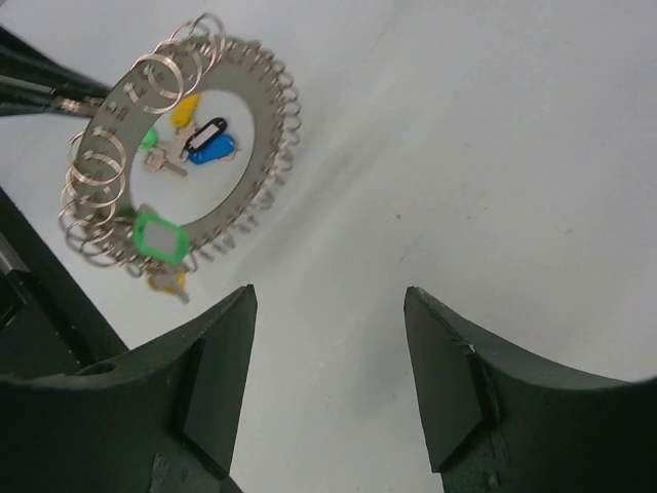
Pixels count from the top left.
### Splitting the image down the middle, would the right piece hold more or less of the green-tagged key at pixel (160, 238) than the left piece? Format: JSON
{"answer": "less"}

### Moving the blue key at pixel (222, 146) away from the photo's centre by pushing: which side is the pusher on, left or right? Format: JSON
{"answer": "right"}

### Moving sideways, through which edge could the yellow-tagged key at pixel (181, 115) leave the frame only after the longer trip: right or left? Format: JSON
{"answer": "right"}

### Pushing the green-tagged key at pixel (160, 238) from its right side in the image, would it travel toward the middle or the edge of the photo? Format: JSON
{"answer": "the edge"}

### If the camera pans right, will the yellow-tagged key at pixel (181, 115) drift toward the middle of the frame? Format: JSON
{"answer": "no"}

